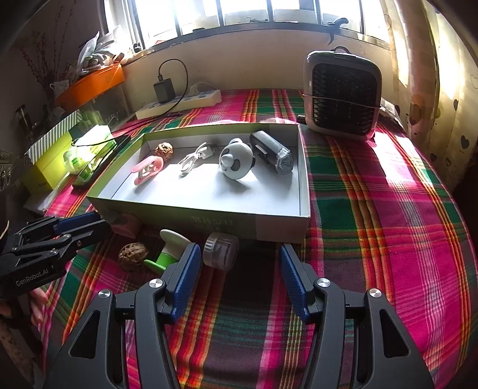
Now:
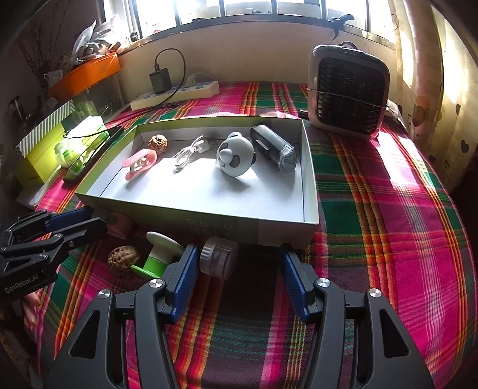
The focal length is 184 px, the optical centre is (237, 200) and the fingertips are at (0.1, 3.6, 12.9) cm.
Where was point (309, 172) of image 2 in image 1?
[304, 173]
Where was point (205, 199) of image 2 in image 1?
[208, 199]
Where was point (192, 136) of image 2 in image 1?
[196, 143]
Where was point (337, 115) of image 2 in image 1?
[332, 118]
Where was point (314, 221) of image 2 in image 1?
[307, 214]
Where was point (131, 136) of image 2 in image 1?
[138, 144]
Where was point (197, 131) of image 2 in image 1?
[201, 138]
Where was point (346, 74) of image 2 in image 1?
[339, 78]
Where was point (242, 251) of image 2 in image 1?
[242, 246]
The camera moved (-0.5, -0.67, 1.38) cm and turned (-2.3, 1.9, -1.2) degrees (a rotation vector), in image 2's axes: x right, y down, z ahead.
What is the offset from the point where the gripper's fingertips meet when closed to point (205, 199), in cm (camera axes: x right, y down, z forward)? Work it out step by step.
Same point in image 1: (208, 199)
Lens distortion: small
Corrected for the turn = (208, 199) rotated by (2.3, -1.9, 1.2) degrees = (202, 191)
Parallax in y = 191 − 199 = -8 px, too small to triangulate
Depth by eye ≈ 17.1 cm
Right of the camera = (x − centre x) × depth / focal length = (205 − 237) × 17.1 / 184 = -3.0 cm
Down from the camera = (y − centre y) × depth / focal length = (199 − 200) × 17.1 / 184 = -0.1 cm
Offset = (right, down, depth) − fingertips = (-3.0, -0.1, 17.1) − (0.1, 3.6, 12.9) = (-3.1, -3.7, 4.2) cm
Between the fingers? no
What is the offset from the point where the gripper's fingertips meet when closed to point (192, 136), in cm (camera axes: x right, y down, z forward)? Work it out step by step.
Same point in image 1: (196, 143)
Lens distortion: small
Corrected for the turn = (196, 143) rotated by (2.3, -1.9, 1.2) degrees = (190, 133)
Parallax in y = 133 − 136 = -3 px, too small to triangulate
Depth by eye ≈ 23.8 cm
Right of the camera ≈ -6.3 cm
Down from the camera ≈ -8.9 cm
Offset = (right, down, depth) − fingertips = (-6.3, -8.9, 23.8) − (0.1, 3.6, 12.9) = (-6.4, -12.5, 10.9) cm
Between the fingers? no
